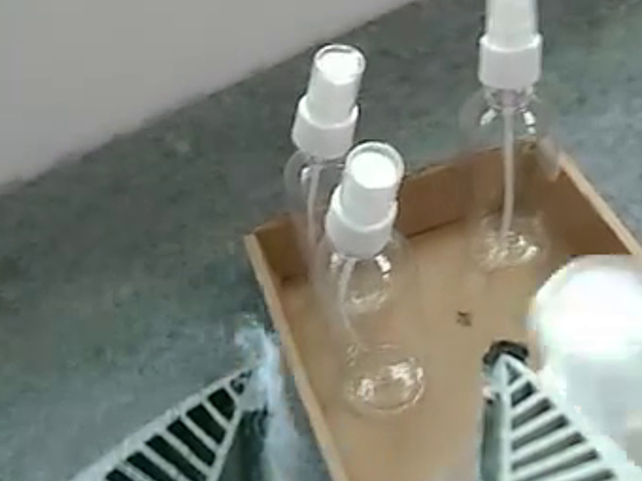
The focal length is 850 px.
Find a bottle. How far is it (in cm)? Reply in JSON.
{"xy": [510, 151], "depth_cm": 35.3}
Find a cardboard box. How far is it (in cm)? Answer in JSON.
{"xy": [389, 463], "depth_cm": 35.4}
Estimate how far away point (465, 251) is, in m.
0.41
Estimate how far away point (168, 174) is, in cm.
48.4
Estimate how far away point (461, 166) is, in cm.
40.3
